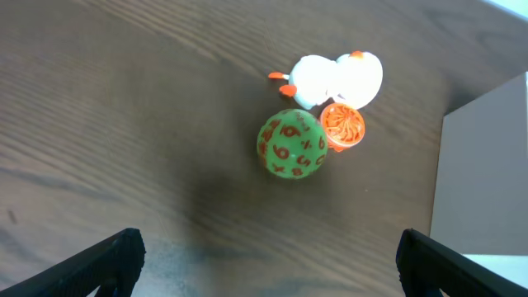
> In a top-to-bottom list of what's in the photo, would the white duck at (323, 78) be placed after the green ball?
no
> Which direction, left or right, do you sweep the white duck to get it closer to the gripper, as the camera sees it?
left
